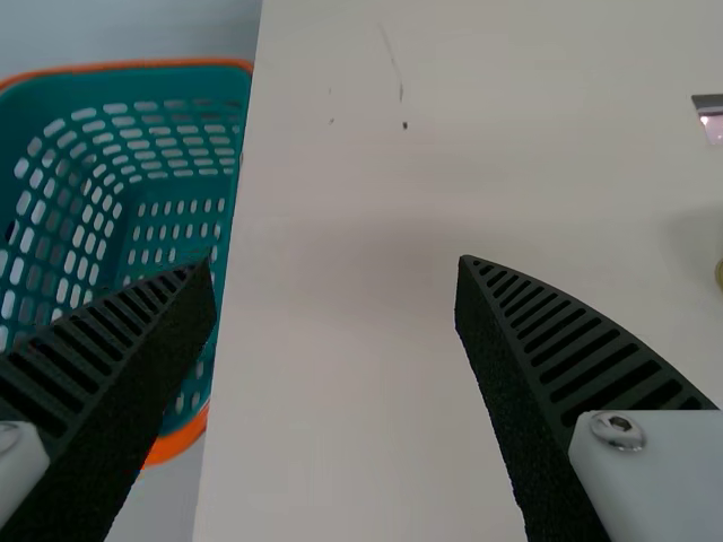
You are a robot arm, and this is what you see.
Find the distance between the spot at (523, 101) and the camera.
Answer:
0.353m
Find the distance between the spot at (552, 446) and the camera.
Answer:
0.072m
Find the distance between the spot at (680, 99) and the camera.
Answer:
0.350m
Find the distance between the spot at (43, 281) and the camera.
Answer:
0.451m
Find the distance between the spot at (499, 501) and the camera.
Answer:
0.243m
